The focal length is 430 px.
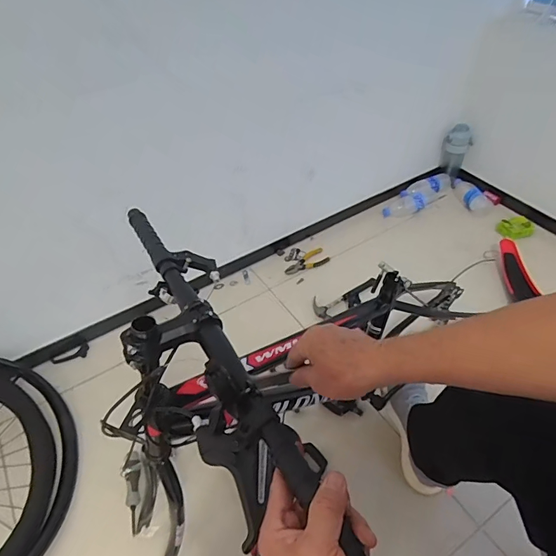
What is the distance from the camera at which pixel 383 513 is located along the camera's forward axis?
900 millimetres

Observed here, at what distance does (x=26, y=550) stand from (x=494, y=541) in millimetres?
942

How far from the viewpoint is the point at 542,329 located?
33.9 cm

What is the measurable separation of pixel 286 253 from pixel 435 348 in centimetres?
106.2

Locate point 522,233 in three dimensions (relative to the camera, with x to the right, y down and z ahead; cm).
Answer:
(84.2, -15.4, 146.9)

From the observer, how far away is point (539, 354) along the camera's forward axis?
338mm

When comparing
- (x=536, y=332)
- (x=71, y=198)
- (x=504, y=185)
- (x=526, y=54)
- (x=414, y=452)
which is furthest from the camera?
(x=504, y=185)

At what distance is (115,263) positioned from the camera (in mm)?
1134

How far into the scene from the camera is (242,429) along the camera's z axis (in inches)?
16.56

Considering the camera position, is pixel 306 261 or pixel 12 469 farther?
pixel 306 261

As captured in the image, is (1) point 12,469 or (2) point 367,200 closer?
(1) point 12,469

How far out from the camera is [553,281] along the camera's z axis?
134.4 centimetres

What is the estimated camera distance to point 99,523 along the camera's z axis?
3.116 ft

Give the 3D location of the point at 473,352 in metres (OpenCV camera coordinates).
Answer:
(0.169, 0.065, 0.369)

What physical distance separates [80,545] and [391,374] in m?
0.873

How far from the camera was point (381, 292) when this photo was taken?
0.789 m

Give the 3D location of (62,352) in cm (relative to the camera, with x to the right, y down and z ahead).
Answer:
(-57.9, 20.0, 114.5)

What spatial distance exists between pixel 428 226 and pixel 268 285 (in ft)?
2.136

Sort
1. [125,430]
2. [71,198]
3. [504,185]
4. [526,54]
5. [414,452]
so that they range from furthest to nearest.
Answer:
[504,185] → [526,54] → [71,198] → [414,452] → [125,430]

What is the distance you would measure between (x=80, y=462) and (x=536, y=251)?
1.486 metres

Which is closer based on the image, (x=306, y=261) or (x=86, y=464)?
(x=86, y=464)

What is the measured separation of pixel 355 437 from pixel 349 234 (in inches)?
29.41

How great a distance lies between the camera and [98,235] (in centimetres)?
107.8
